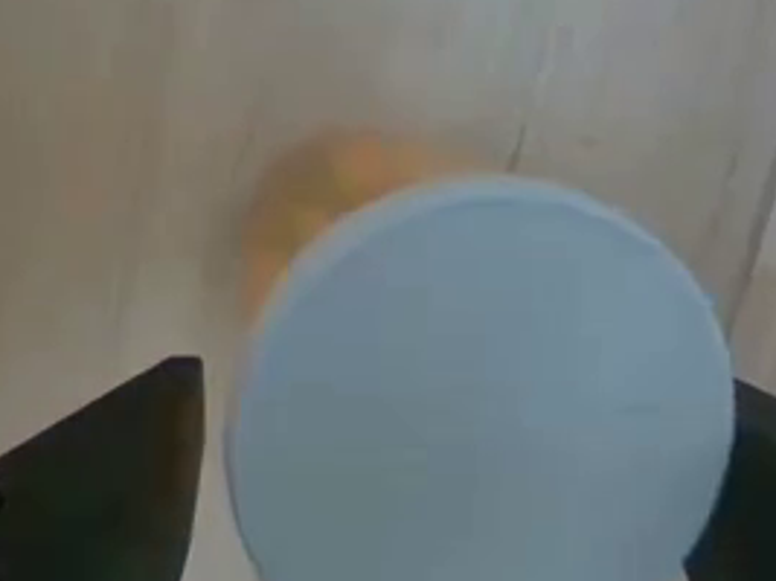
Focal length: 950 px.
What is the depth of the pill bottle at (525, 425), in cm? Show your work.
True span ≈ 4.4 cm
Edges: (233, 380), (727, 456)
Span in the image = √((727 - 233)² + (456 - 380)²) = 500 px
Distance = focal length · true span / span in the image = 950 · 4.4 / 500 = 8.4 cm
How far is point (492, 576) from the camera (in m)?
0.083
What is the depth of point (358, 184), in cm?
14.1
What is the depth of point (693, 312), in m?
0.081
